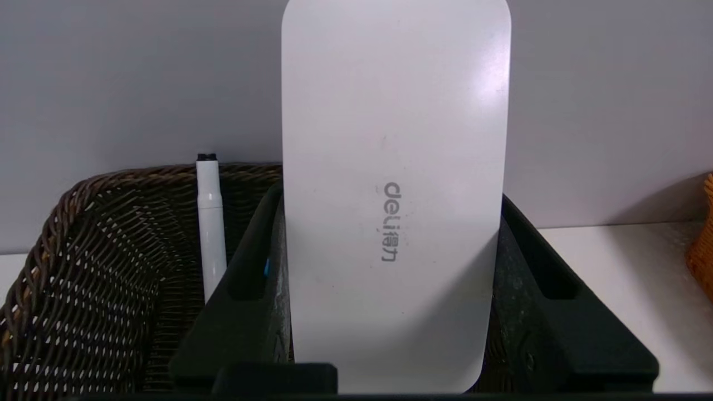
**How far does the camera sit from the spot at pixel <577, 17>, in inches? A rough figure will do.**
Approx. 8in.

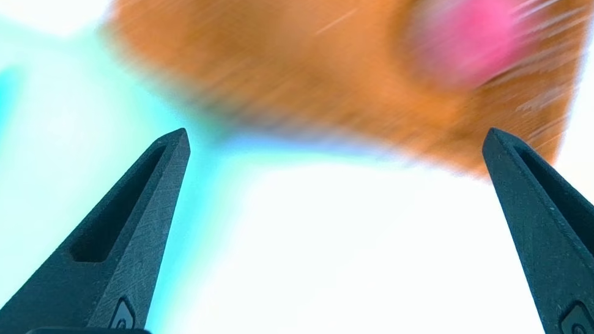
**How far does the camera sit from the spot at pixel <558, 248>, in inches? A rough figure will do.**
Approx. 3in.

